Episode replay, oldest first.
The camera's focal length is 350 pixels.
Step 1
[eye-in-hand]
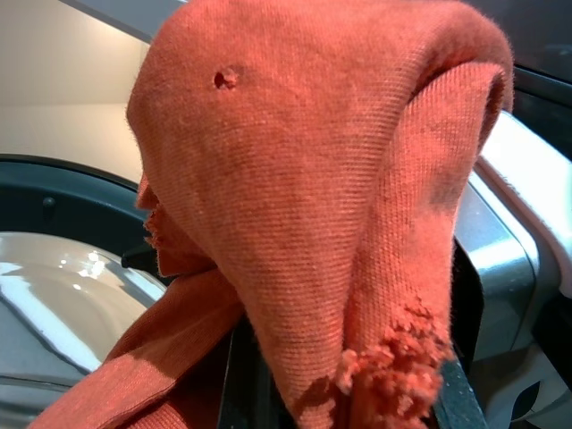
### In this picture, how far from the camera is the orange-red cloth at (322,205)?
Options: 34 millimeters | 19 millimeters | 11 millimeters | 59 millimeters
59 millimeters

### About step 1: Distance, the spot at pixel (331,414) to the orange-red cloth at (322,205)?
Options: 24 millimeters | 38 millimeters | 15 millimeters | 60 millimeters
38 millimeters

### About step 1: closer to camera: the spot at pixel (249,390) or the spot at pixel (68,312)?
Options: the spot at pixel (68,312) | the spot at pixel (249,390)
the spot at pixel (249,390)

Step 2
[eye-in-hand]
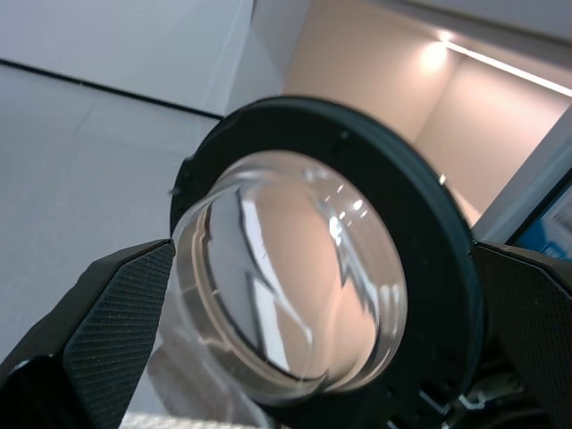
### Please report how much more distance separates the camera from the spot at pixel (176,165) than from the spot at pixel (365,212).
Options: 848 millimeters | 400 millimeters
848 millimeters

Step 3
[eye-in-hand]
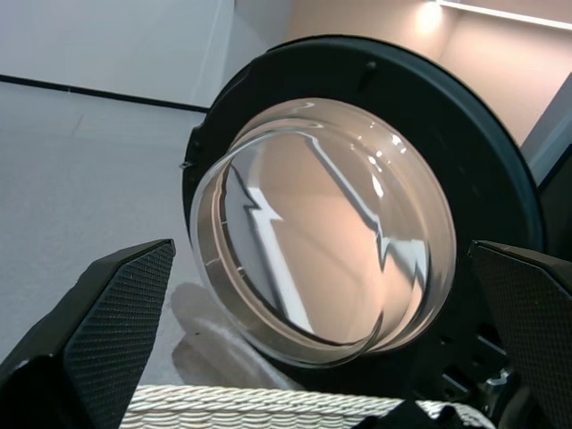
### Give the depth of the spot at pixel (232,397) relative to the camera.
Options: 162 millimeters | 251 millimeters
251 millimeters

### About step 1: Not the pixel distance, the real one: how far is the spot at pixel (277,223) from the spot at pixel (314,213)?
7 millimeters.

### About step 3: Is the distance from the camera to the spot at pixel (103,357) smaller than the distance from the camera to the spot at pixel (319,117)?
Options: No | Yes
Yes

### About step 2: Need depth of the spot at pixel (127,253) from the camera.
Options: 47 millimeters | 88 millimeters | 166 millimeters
88 millimeters

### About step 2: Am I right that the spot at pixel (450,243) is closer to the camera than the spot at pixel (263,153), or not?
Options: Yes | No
Yes

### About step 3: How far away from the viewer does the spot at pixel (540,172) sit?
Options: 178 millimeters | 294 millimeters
294 millimeters

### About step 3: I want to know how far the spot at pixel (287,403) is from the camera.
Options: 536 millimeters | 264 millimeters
264 millimeters

